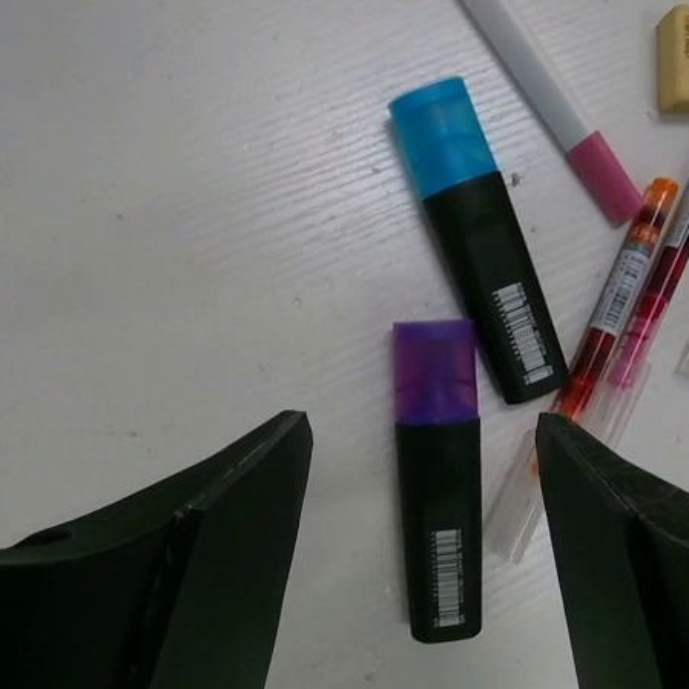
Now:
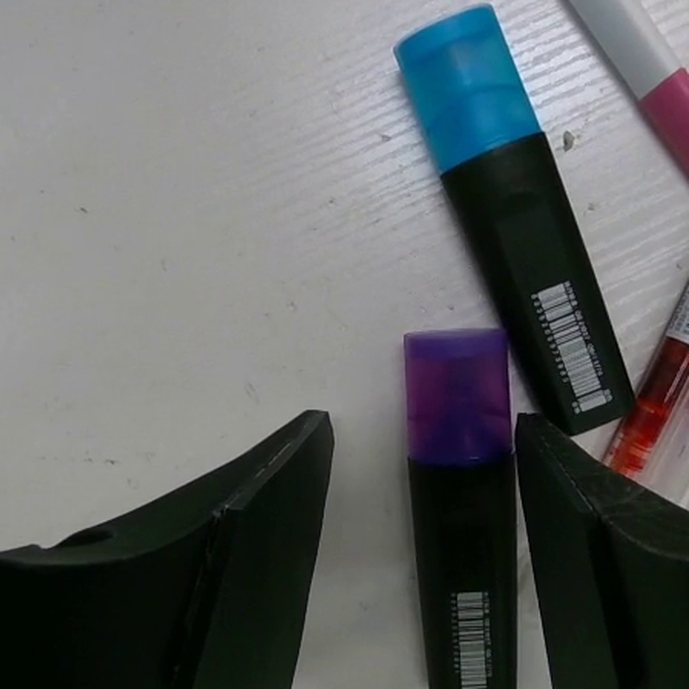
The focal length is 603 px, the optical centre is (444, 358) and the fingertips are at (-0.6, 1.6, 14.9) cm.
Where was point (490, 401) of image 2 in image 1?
[460, 374]
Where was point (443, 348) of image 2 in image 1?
[425, 333]
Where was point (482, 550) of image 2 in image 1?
[457, 494]
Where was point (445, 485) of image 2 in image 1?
[427, 443]
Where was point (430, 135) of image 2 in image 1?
[415, 170]
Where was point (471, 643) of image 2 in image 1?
[447, 574]
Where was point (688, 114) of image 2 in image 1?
[602, 164]
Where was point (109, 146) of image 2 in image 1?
[145, 165]
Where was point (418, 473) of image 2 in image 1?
[403, 432]
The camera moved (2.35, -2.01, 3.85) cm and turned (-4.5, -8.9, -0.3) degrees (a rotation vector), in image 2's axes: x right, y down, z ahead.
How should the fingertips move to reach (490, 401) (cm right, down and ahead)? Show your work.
In image 1: (460, 374)
Lens distortion: small
With the camera's turn undone = (460, 374) rotated by (4.5, 8.9, 0.3) degrees = (555, 327)
Shift in y = 327 − 401 = -74 px
Pixels from centre = 327 − 358 = -31 px
Depth = (focal length × move down − pixels from centre × move ahead) ÷ shift = (603 × (-2.01) − (-31) × 3.85) ÷ (-74) = (-1212.03 − (-119.35)) ÷ (-74) = -1092.68 ÷ (-74) = 14.8 cm
Right of the camera = (x − centre x) × depth ÷ focal length = (490 − 444) × 14.8 ÷ 603 = 1.1 cm
Down from the camera = (y − centre y) × depth ÷ focal length = (401 − 358) × 14.8 ÷ 603 = 1.1 cm
Offset = (right, down, depth) − fingertips = (1.1, 1.1, 14.8) − (-0.6, 1.6, 14.9) = (1.7, -0.5, -0.1) cm
Would the fingertips close on that exact spot? yes
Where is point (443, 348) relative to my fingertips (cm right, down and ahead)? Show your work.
In image 1: (425, 333)
Lens distortion: small
With the camera's turn undone = (425, 333) rotated by (4.5, 8.9, 0.3) degrees = (520, 285)
Shift in x = 520 − 443 = 77 px
Pixels from centre = 520 − 444 = 76 px
Depth = (focal length × move right − pixels from centre × move ahead) ÷ shift = (603 × 2.35 − 76 × 3.85) ÷ 77 = (1417.05 − 292.6) ÷ 77 = 1124.45 ÷ 77 = 14.6 cm
Right of the camera = (x − centre x) × depth ÷ focal length = (443 − 444) × 14.6 ÷ 603 = 0.0 cm
Down from the camera = (y − centre y) × depth ÷ focal length = (348 − 358) × 14.6 ÷ 603 = -0.2 cm
Offset = (right, down, depth) − fingertips = (0.0, -0.2, 14.6) − (-0.6, 1.6, 14.9) = (0.6, -1.8, -0.3) cm
Would the fingertips close on that exact spot? maybe
